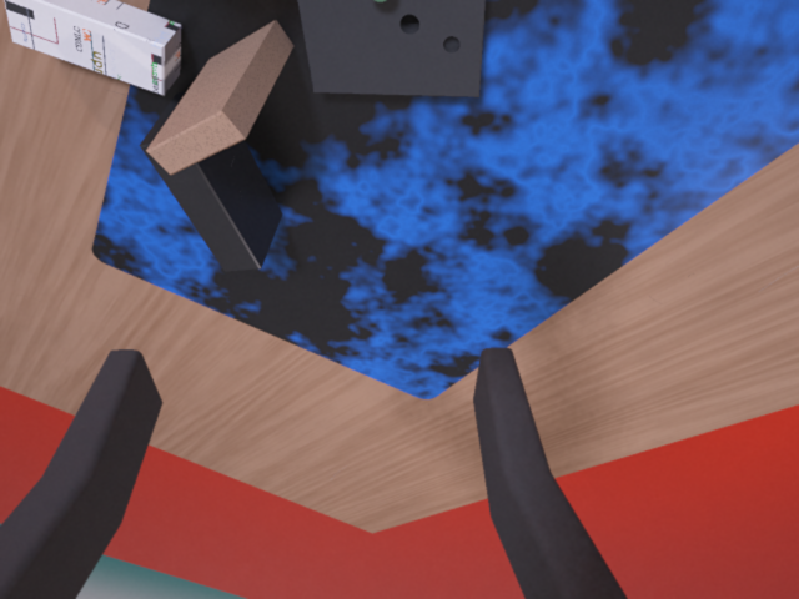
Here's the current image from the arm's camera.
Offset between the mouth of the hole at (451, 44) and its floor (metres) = 0.003
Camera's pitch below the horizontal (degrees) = 40
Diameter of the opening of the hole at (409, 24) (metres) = 0.008
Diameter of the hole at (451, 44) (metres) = 0.007
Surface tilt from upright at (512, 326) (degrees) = 90
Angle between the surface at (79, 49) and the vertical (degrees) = 90
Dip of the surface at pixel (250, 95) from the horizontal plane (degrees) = 90
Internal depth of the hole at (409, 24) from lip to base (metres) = 0.009
